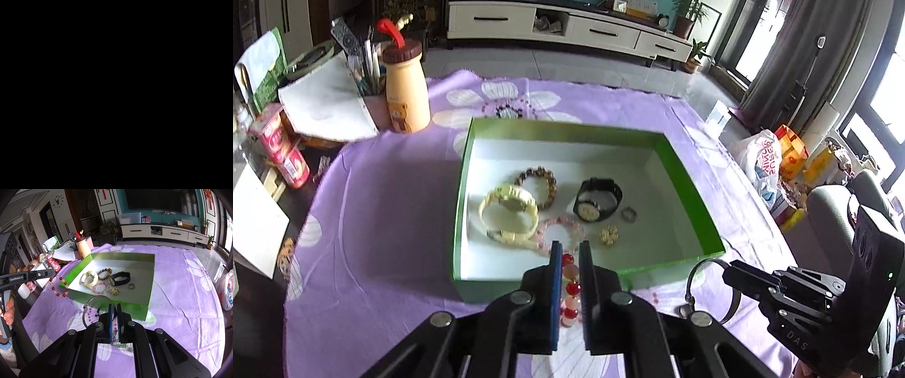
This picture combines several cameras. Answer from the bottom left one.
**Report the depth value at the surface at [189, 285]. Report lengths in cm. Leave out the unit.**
23.3

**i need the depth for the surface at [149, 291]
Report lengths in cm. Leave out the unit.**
25.6

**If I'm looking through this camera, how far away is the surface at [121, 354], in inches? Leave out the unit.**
5.9

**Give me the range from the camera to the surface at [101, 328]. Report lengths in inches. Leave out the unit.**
3.0

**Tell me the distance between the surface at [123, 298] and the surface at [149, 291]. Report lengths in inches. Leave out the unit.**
3.2

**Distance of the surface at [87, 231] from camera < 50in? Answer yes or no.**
No

